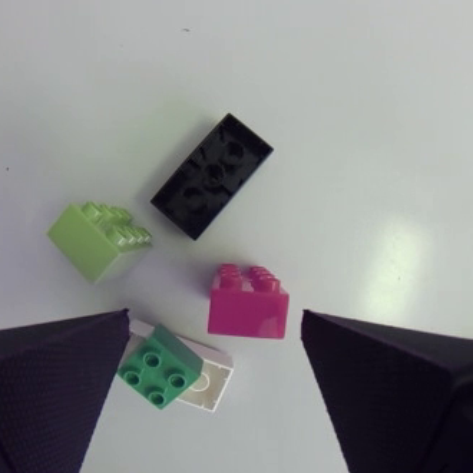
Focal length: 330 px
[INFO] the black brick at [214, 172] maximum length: 62 mm
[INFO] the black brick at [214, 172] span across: 32 mm
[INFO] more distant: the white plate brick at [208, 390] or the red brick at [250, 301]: the white plate brick
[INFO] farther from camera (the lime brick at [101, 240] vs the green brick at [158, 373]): the green brick
